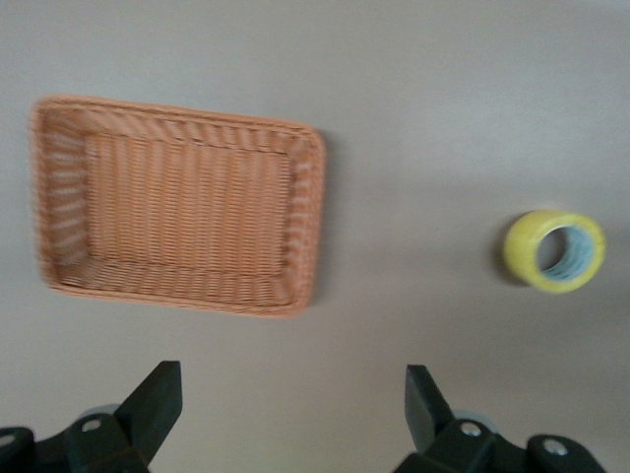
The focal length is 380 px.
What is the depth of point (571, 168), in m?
0.53
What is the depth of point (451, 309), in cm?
56.7
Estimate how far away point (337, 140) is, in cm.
51.0
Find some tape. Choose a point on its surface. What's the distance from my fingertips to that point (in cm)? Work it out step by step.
Where the fingertips would meet: pixel (294, 385), depth ≈ 16.4 cm
Tape: pixel (578, 265), depth ≈ 52.1 cm
Ahead = object depth - fingertip depth = 52.1 - 16.4 = 35.7 cm
Right of the fingertips ≈ 36.9 cm
Down from the fingertips ≈ -2.8 cm
Straight-line distance = sqrt(ahead^2 + right^2 + down^2) = sqrt(35.7^2 + 36.9^2 + (-2.8)^2) = 51.4 cm
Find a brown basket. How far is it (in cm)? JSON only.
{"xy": [169, 206], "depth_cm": 51.9}
